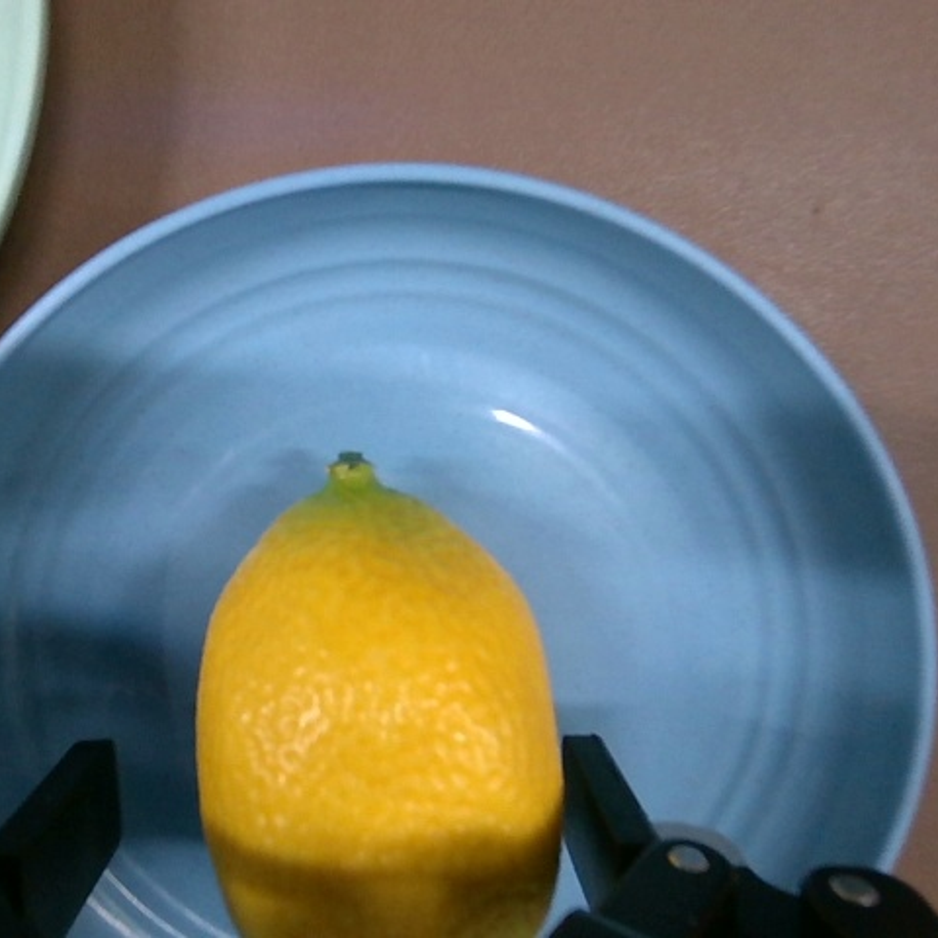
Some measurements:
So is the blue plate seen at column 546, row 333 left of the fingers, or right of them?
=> Going by the photo, right.
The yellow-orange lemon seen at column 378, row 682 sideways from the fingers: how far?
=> Around 0.8 centimetres to the right.
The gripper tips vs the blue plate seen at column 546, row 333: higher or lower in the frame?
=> The gripper tips are lower in the frame.
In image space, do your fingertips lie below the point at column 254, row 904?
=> No.
